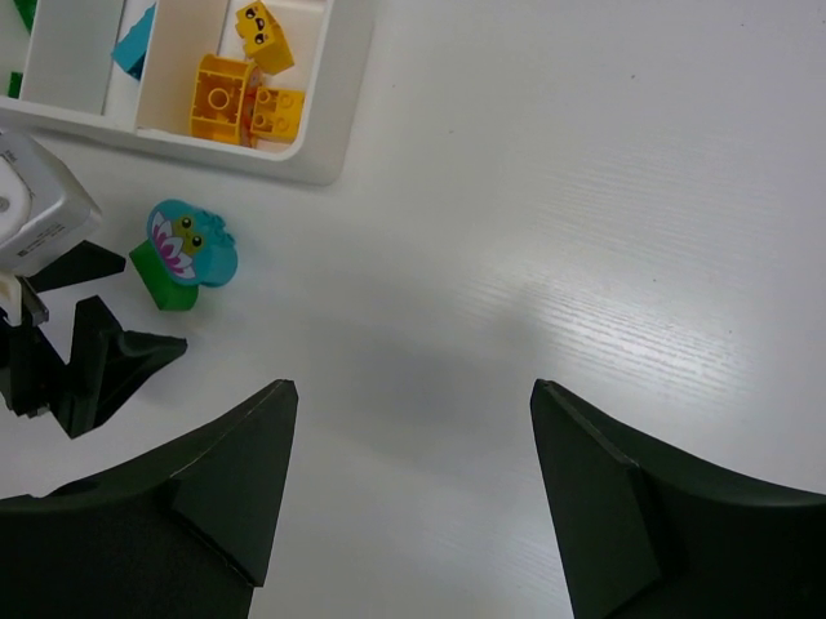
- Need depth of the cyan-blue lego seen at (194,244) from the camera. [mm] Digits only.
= 346
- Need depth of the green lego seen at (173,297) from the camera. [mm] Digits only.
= 352
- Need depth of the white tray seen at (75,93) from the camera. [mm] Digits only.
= 359
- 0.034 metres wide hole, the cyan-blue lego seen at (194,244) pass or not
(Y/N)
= N
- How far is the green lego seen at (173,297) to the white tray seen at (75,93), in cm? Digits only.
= 16.4
